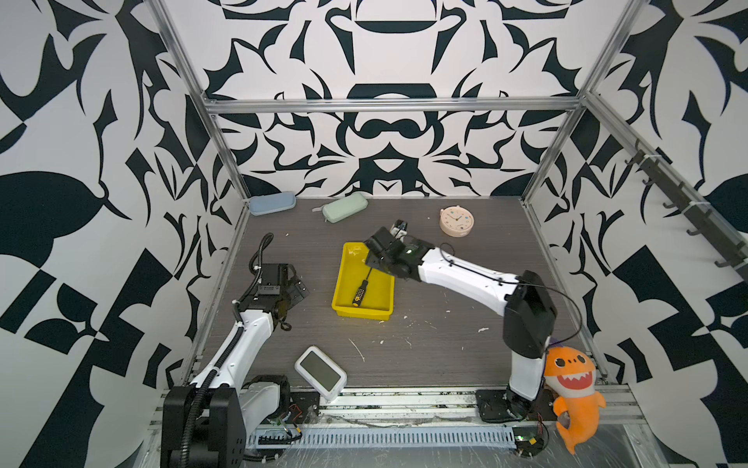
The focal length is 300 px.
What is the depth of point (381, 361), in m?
0.83
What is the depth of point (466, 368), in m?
0.82
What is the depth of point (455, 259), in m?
0.58
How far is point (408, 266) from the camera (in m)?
0.61
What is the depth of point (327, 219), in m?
1.14
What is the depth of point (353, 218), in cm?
117.6
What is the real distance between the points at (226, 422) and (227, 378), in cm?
5.7
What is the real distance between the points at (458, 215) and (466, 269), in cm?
62.9
